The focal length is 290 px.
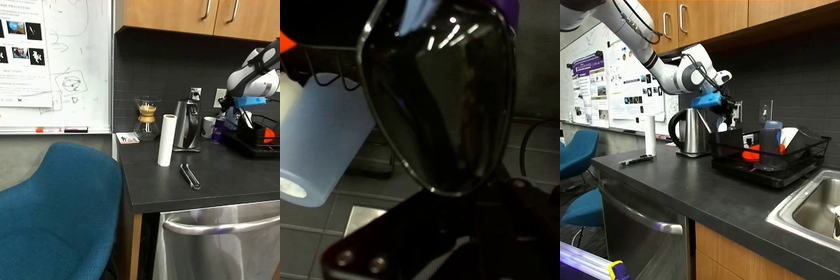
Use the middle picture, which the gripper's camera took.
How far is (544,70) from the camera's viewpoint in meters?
0.334

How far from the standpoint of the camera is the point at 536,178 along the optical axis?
1.180 feet

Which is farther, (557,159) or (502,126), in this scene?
(557,159)

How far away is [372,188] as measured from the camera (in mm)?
345

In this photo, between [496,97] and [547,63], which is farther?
[547,63]

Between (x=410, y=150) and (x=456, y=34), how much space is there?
42mm

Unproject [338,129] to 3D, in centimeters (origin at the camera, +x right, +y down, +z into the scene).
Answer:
(-8.1, -1.1, 29.1)

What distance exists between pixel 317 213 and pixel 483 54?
0.964 feet

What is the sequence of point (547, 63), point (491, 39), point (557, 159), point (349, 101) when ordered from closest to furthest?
point (491, 39)
point (349, 101)
point (547, 63)
point (557, 159)

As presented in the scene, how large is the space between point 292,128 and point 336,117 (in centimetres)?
4.1

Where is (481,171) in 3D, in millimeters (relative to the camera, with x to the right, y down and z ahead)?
(21, 11, 99)

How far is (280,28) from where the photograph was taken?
0.421 ft

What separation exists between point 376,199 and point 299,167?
11.1 cm

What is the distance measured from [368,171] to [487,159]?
27.1 centimetres

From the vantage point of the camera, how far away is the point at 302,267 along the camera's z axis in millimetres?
300

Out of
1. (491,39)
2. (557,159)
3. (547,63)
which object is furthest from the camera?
(557,159)

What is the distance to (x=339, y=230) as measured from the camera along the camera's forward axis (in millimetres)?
319

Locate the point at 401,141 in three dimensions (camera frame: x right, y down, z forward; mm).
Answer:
(-6, 0, 101)

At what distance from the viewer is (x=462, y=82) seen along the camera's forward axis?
0.096m

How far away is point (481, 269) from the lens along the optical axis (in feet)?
0.234

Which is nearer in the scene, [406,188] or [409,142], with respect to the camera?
[409,142]

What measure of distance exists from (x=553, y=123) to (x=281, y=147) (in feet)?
1.126

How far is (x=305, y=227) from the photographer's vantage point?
32.1 cm
